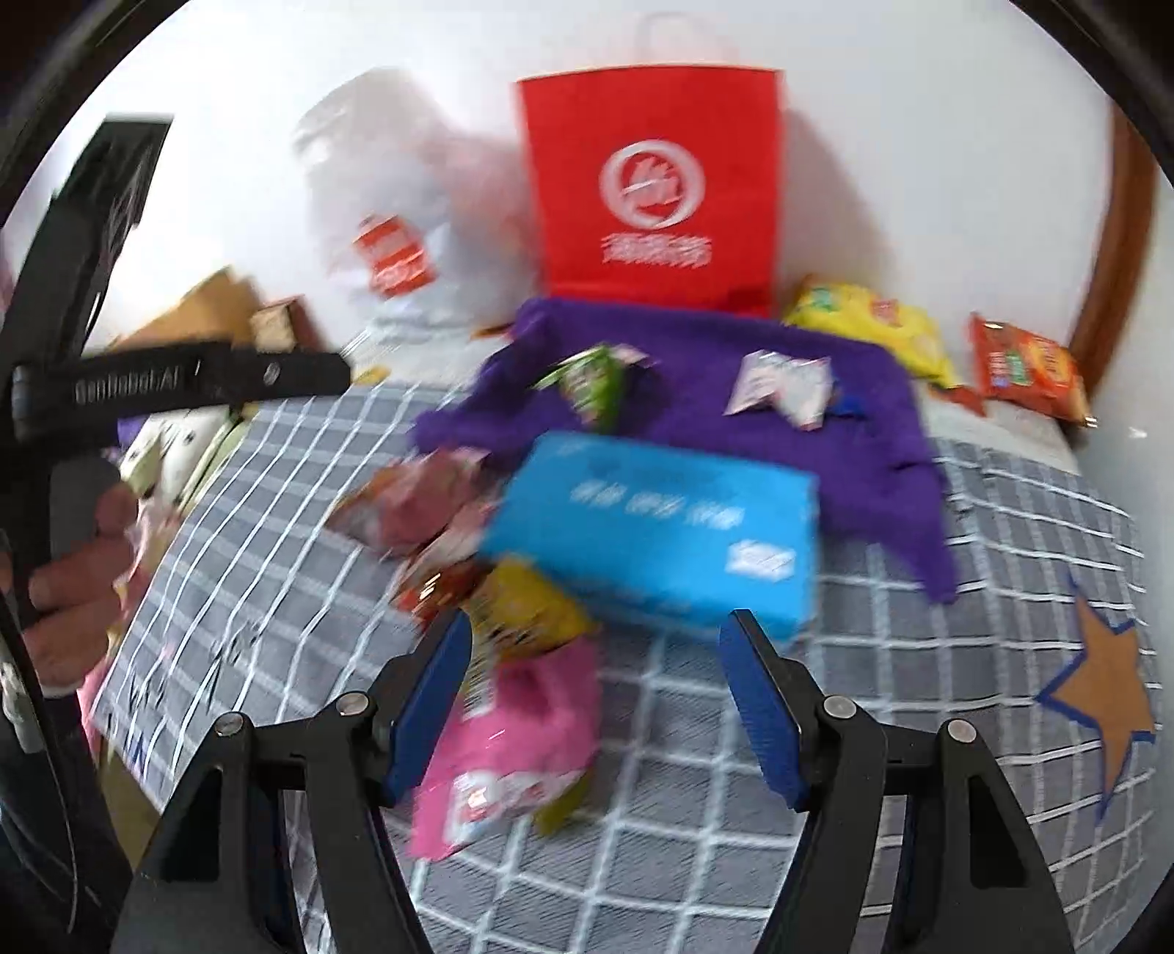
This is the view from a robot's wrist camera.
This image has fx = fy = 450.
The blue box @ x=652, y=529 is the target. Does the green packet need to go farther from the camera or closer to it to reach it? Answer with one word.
Closer.
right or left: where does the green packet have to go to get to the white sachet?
Right.
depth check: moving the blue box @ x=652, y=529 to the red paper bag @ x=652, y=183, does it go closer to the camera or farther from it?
Farther.
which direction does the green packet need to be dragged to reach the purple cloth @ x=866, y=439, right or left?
Right.
